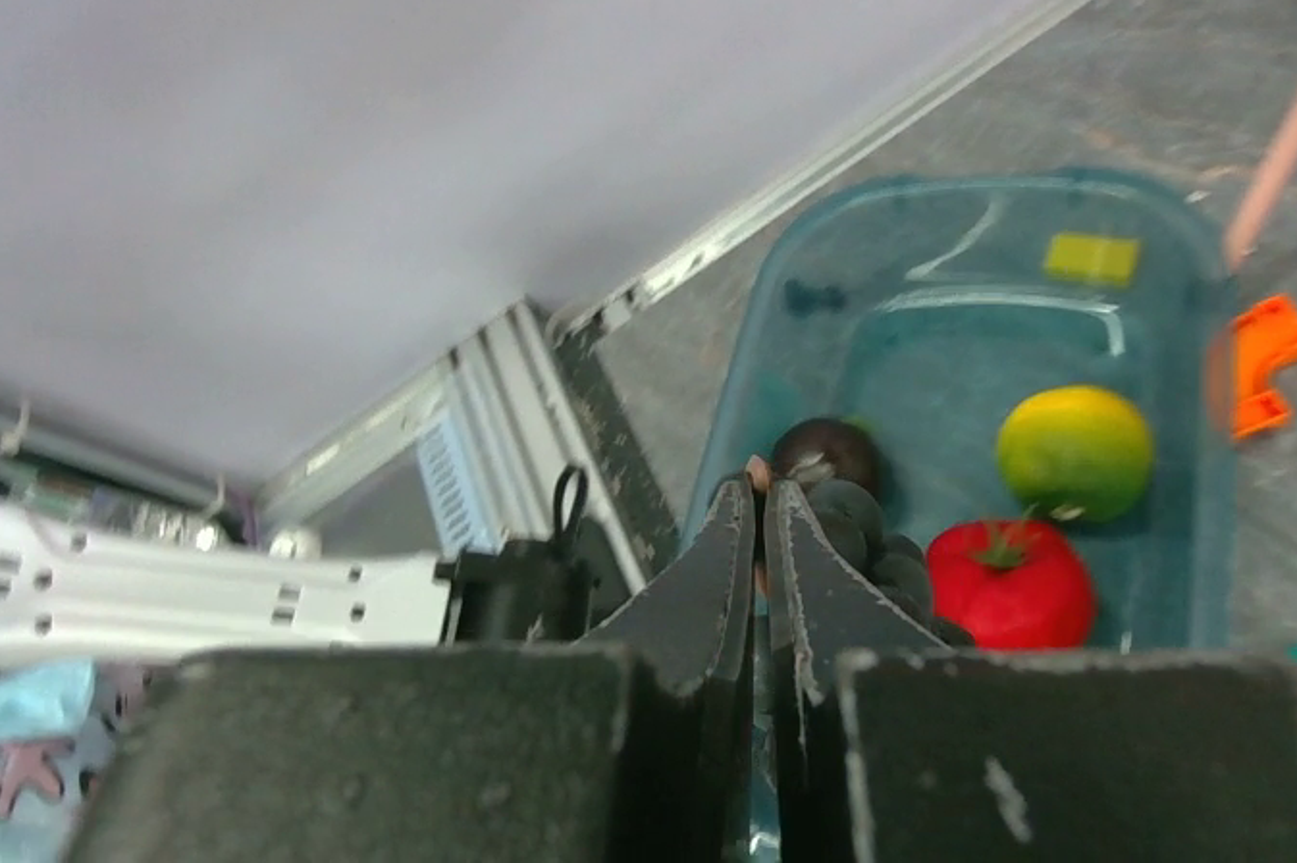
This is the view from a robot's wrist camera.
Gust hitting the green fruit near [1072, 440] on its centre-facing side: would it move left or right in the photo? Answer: right
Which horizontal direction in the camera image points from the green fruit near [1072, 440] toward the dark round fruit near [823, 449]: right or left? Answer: left
